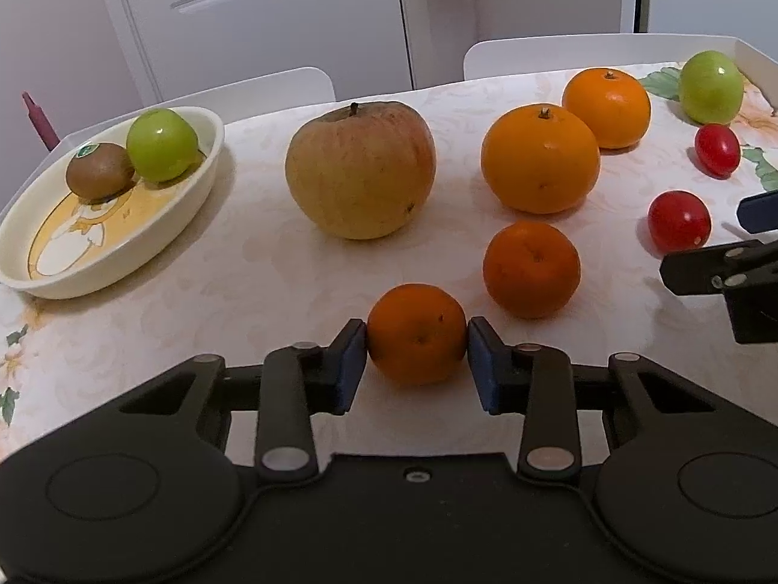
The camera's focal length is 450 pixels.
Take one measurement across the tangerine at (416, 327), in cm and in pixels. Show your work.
Actual span ~ 3.6 cm
Opposite edges: (416, 283), (416, 387)
Apparent span = 387 - 283 = 104 px
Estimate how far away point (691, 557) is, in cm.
3.5
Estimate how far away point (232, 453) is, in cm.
14.2
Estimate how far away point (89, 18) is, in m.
0.856
